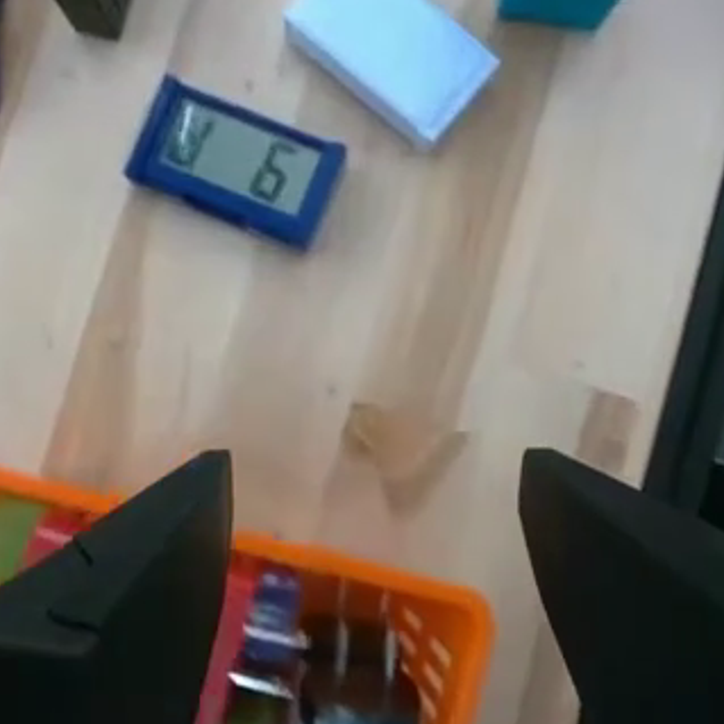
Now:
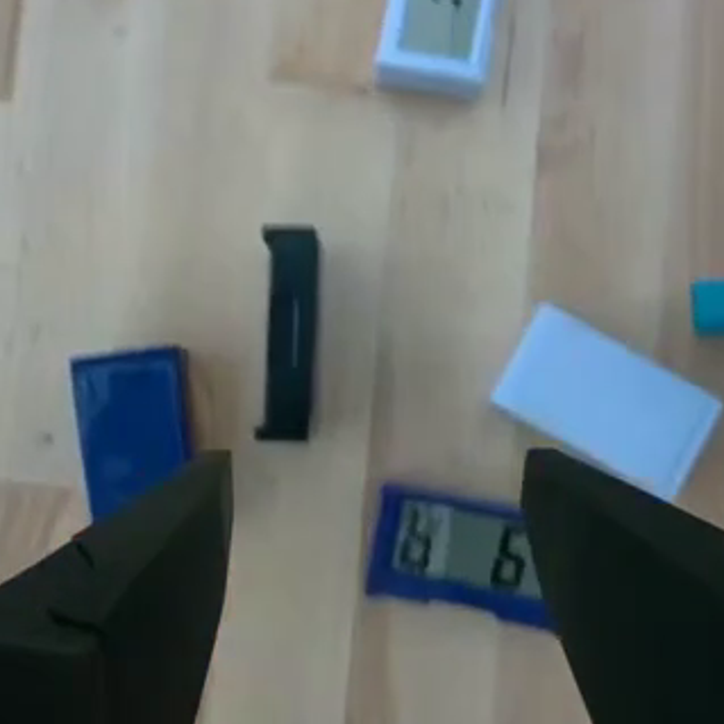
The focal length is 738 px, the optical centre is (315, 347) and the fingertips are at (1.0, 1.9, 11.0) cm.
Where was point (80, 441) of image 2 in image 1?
out of view
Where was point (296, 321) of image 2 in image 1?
out of view
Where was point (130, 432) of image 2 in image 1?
out of view
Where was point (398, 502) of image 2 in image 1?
[175, 98]
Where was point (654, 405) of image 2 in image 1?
[433, 45]
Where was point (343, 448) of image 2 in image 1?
[147, 54]
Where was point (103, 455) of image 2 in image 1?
out of view
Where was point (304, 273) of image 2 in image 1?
out of view
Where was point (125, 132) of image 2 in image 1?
out of view
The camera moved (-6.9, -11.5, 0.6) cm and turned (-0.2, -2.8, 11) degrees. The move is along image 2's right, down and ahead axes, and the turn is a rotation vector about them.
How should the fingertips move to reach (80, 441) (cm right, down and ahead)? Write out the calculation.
In image 1: out of view, so can't triangulate
Depth ≈ 22.1 cm
Right of the camera = (x − centre x) × depth ÷ focal length = (80 − 315) × 22.1 ÷ 738 = -7.0 cm
Down from the camera = (y − centre y) × depth ÷ focal length = (441 − 347) × 22.1 ÷ 738 = 2.8 cm
From the fingertips = (right, down, depth) − fingertips = (-7.0, 2.8, 22.1) − (1.0, 1.9, 11.0) = (-8.0, 0.9, 11.1) cm
Between the fingers? no
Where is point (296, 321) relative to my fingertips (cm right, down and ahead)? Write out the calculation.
In image 1: out of view, so can't triangulate
Depth ≈ 20.2 cm
Right of the camera = (x − centre x) × depth ÷ focal length = (296 − 315) × 20.2 ÷ 738 = -0.5 cm
Down from the camera = (y − centre y) × depth ÷ focal length = (321 − 347) × 20.2 ÷ 738 = -0.7 cm
From the fingertips = (right, down, depth) − fingertips = (-0.5, -0.7, 20.2) − (1.0, 1.9, 11.0) = (-1.5, -2.6, 9.2) cm
Between the fingers? no
